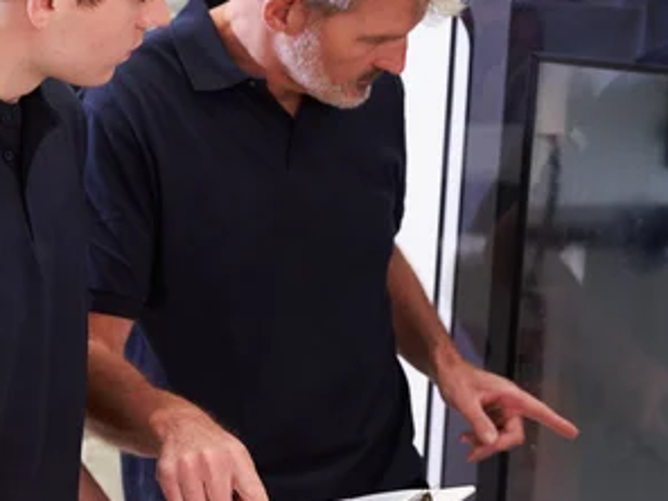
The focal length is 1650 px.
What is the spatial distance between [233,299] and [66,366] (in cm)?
38

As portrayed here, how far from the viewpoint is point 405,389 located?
6.73 ft

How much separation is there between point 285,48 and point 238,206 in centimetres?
18

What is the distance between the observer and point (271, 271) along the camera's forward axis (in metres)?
1.87

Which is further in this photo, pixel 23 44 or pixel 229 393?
pixel 229 393

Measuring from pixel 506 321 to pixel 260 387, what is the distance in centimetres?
42

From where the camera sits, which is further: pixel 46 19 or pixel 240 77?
pixel 240 77

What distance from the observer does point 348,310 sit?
75.7 inches

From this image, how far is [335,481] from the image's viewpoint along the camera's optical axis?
193cm

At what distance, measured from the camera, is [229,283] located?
186 cm

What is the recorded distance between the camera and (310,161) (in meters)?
1.90

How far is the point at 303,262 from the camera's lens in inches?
74.2

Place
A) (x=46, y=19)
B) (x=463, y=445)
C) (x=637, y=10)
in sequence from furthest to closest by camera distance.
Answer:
(x=463, y=445)
(x=637, y=10)
(x=46, y=19)

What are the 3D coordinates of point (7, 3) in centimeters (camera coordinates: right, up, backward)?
(-28, 21, -140)

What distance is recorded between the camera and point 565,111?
2.04 m

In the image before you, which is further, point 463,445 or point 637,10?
point 463,445

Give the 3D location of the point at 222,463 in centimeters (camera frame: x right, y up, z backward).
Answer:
(-11, -21, -164)

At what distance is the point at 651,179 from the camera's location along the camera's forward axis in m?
1.95

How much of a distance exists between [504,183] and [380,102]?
0.75 feet

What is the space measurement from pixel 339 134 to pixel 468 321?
0.40 meters

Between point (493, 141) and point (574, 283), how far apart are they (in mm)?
215

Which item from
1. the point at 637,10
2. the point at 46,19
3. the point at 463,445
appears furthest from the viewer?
the point at 463,445

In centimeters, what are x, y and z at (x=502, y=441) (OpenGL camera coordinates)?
(21, -24, -204)
